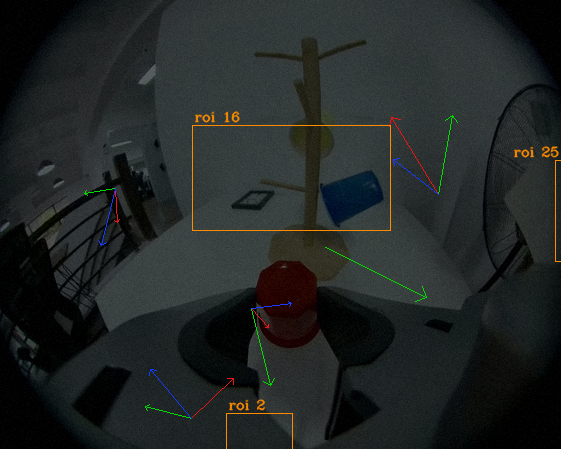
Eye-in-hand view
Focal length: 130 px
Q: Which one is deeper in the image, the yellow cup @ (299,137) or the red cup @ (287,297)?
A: The yellow cup
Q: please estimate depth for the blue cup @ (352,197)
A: 16.2 cm
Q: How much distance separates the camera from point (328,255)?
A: 23.4 cm
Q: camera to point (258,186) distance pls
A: 55.4 cm
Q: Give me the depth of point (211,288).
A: 19.3 cm
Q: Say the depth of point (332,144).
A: 18.1 cm
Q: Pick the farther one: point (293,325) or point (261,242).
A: Point (261,242)
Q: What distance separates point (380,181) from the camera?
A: 41.1 cm
